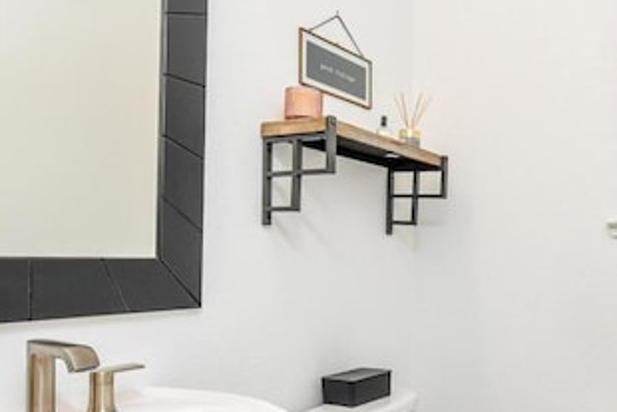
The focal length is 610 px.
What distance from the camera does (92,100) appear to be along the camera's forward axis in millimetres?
1218

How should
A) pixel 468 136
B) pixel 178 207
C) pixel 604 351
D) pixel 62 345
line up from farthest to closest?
1. pixel 468 136
2. pixel 604 351
3. pixel 178 207
4. pixel 62 345

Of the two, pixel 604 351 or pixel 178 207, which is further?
pixel 604 351

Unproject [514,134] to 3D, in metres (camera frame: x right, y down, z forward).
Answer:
(0.65, -0.23, 1.84)

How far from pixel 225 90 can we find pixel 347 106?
461 mm

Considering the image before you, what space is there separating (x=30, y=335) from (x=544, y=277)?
132 cm

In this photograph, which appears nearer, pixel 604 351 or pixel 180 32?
pixel 180 32

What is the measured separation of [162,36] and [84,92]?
7.8 inches

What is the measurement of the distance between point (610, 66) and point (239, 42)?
1.04 meters

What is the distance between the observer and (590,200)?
167 centimetres

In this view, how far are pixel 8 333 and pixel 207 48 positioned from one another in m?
0.69

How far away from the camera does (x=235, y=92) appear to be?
1453 millimetres

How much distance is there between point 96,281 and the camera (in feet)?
3.80

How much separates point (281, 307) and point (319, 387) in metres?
0.26

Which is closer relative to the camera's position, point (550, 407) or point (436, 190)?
point (550, 407)

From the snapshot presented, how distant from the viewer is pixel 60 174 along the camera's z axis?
1.17m

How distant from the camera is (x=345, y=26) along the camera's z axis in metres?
1.80

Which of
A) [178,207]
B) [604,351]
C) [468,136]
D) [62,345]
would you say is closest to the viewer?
[62,345]

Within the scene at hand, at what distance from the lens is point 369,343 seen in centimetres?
180

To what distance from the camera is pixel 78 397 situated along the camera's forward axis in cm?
113

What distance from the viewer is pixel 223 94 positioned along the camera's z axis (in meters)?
1.43

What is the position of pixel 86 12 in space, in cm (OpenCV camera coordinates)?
(-38, -34, 123)

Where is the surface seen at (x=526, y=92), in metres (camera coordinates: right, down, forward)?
(0.68, -0.35, 1.83)
